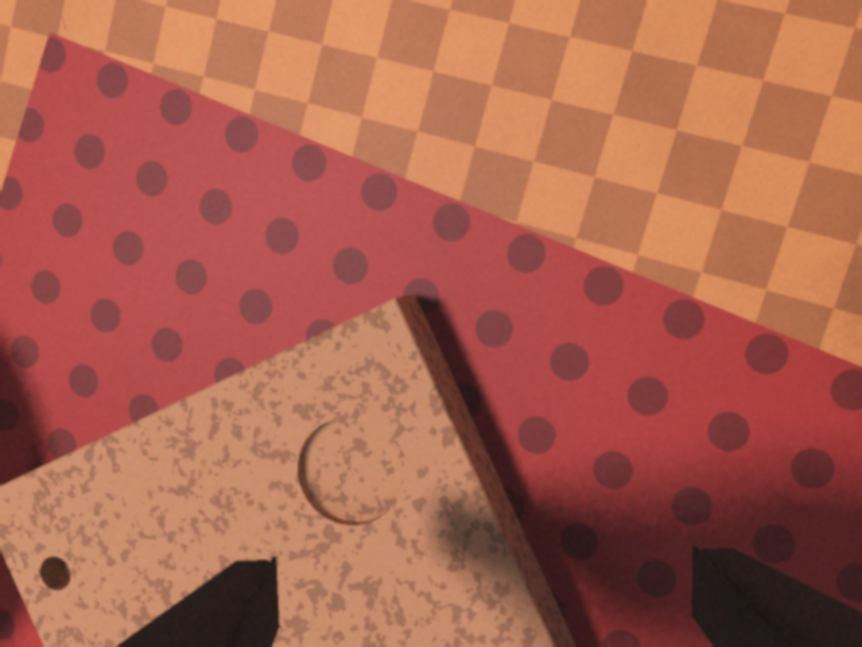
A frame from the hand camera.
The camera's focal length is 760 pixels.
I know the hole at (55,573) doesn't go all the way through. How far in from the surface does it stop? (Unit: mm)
9
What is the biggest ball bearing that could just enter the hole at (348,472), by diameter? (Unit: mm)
29
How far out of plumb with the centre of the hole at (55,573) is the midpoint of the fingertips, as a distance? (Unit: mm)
137
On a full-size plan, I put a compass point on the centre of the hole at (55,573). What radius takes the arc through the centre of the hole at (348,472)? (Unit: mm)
97
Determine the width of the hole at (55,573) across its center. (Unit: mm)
10
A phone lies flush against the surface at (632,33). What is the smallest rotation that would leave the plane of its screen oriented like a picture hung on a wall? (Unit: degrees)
90
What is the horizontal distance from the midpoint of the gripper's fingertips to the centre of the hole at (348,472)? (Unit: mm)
44
